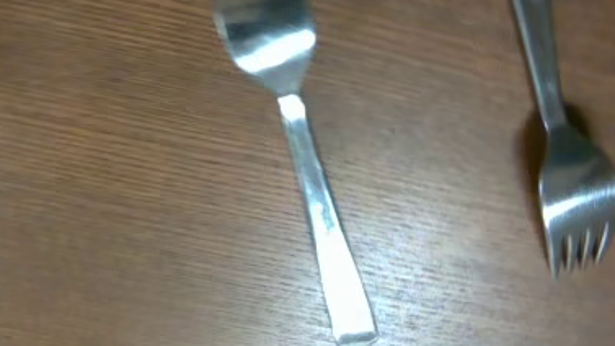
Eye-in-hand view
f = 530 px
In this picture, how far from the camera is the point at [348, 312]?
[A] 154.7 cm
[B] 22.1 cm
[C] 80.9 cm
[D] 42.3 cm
B

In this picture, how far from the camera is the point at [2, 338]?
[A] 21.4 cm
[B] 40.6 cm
A

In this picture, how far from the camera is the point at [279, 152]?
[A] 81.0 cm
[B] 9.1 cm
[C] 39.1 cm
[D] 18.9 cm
D

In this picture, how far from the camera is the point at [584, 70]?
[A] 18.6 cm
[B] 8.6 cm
A

